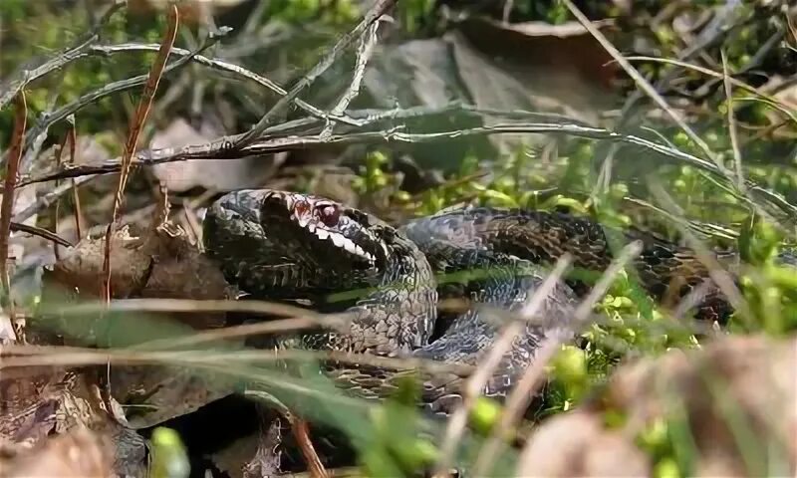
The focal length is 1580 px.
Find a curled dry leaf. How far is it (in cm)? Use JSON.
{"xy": [147, 269], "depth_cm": 24.5}
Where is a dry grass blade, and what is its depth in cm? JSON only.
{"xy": [732, 122], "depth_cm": 28.2}
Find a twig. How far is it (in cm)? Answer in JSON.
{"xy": [226, 69], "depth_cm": 27.4}
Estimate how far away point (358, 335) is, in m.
0.264
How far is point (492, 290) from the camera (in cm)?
28.5
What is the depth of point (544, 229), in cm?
31.7
